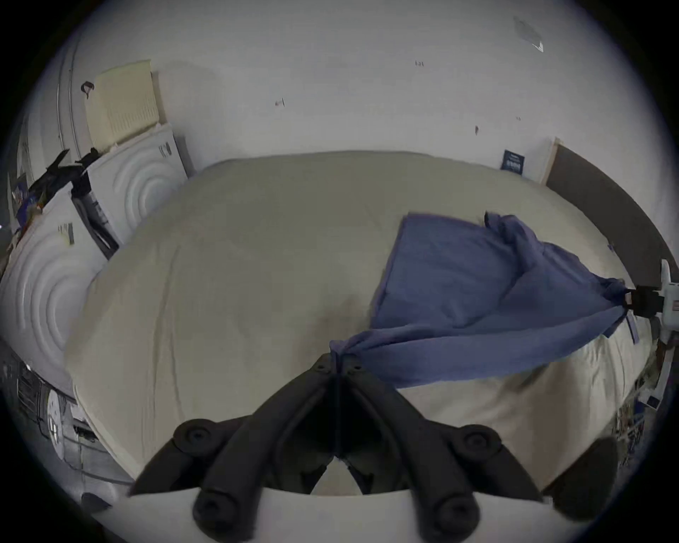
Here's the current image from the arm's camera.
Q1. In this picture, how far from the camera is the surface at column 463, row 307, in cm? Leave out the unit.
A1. 22

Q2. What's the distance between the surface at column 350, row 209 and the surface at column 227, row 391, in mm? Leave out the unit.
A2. 380

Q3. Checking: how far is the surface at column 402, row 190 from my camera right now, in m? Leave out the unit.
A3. 0.48

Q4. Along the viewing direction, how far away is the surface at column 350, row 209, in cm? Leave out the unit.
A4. 41

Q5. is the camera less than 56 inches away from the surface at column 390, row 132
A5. Yes.

